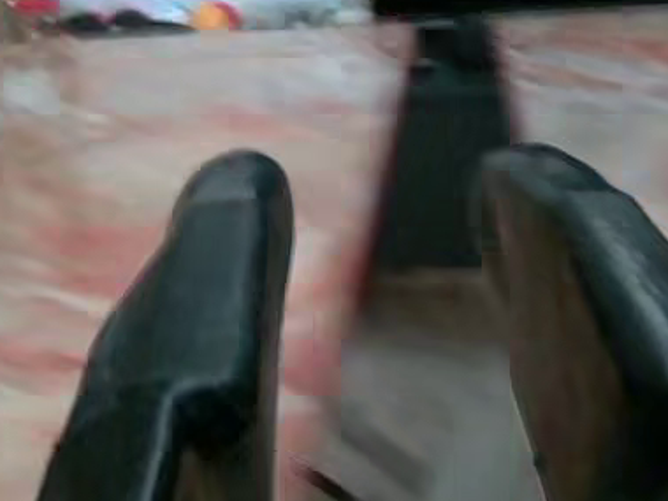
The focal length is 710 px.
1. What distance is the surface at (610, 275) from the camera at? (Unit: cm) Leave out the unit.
6.6
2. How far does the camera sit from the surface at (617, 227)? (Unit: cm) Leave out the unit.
7.1
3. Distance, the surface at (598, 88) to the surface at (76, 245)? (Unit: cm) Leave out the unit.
44.4
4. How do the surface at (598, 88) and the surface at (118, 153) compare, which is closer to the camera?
surface at (118, 153)
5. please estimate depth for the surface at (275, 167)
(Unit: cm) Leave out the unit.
9.1
